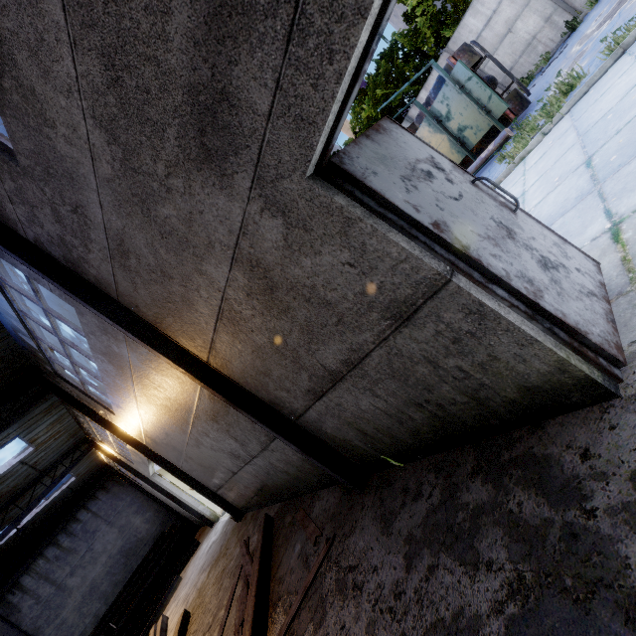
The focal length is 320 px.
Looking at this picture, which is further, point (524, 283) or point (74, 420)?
point (74, 420)

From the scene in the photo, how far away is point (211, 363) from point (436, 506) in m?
2.85

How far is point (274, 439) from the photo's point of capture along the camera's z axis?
4719 mm

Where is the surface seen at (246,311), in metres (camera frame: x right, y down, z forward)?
(-0.65, -0.06, 2.90)

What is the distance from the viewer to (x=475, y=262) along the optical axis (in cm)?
191

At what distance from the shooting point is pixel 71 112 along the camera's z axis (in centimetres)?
227

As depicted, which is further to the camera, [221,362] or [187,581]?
[187,581]

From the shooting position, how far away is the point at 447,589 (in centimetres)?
206

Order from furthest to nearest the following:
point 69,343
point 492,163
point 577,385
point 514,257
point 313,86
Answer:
point 492,163 > point 69,343 > point 514,257 > point 577,385 > point 313,86

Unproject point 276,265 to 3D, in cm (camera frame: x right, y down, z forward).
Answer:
(-31, -39, 236)

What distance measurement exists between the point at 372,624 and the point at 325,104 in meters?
3.54

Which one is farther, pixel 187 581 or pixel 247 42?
pixel 187 581

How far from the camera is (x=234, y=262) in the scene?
8.35 feet

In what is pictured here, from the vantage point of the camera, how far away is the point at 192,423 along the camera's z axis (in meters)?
6.12

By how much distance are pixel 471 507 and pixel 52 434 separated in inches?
662

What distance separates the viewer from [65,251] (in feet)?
12.3

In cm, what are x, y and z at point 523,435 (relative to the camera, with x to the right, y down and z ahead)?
(147, 84, 228)

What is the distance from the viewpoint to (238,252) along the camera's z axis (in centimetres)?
245

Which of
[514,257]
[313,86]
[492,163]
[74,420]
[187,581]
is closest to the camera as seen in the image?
[313,86]

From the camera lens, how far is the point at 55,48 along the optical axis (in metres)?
1.98

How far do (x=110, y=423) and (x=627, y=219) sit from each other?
41.1ft

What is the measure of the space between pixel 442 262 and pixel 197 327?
2.68 metres

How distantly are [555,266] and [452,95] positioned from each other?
10.6 meters
